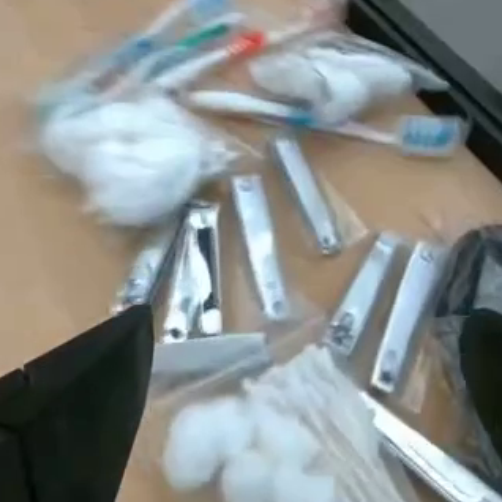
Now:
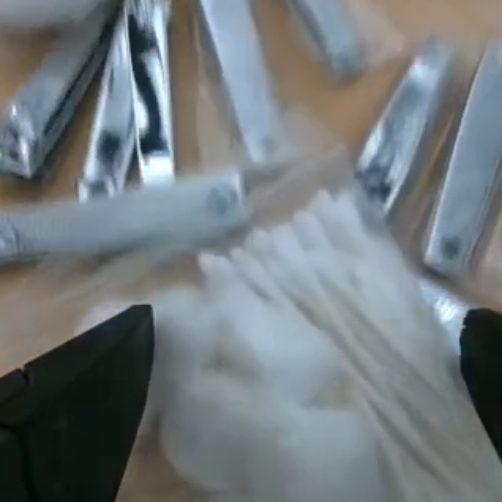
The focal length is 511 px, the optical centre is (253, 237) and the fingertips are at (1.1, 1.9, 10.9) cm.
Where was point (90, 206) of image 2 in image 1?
[174, 345]
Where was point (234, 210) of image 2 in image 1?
[260, 354]
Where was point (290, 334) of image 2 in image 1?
[293, 432]
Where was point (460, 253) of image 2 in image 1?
[392, 381]
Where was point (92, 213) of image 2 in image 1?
[175, 351]
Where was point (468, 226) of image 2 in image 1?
[398, 363]
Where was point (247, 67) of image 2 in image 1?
[265, 256]
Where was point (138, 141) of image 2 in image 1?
[200, 303]
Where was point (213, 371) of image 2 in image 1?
[250, 450]
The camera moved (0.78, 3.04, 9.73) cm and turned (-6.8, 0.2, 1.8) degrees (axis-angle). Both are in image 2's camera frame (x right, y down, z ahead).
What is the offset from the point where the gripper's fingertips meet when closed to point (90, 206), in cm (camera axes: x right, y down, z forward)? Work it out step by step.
In image 1: (174, 345)
Lens distortion: small
Corrected for the turn = (174, 345) rotated by (6.8, -0.2, -1.8) degrees = (176, 285)
Disparity in x = 176 - 90 = 86 px
Pixels from centre = 176 - 253 = -77 px
Depth = (focal length * move right - pixels from centre * move ahead) / disparity = (511 * 0.78 - (-77) * 9.73) / 86 = (398.58 - (-749.21)) / 86 = 1147.79 / 86 = 13.3 cm
Right of the camera = (x - centre x) * depth / focal length = (90 - 253) * 13.3 / 511 = -4.2 cm
Down from the camera = (y - centre y) * depth / focal length = (206 - 237) * 13.3 / 511 = -0.8 cm
Offset = (right, down, depth) - fingertips = (-4.2, -0.8, 13.3) - (1.1, 1.9, 10.9) = (-5.3, -2.7, 2.4) cm
Between the fingers? no
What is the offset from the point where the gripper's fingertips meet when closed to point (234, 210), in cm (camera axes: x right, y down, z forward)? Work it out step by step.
In image 1: (260, 354)
Lens distortion: small
Corrected for the turn = (260, 354) rotated by (6.8, -0.2, -1.8) degrees = (261, 291)
Disparity in y = 291 - 210 = 81 px
Pixels from centre = 291 - 237 = 54 px
Depth = (focal length * move down - pixels from centre * move ahead) / disparity = (511 * 3.04 - 54 * 9.73) / 81 = (1553.44 - 525.42) / 81 = 1028.02 / 81 = 12.7 cm
Right of the camera = (x - centre x) * depth / focal length = (234 - 253) * 12.7 / 511 = -0.5 cm
Down from the camera = (y - centre y) * depth / focal length = (210 - 237) * 12.7 / 511 = -0.7 cm
Offset = (right, down, depth) - fingertips = (-0.5, -0.7, 12.7) - (1.1, 1.9, 10.9) = (-1.6, -2.6, 1.8) cm
Between the fingers? no
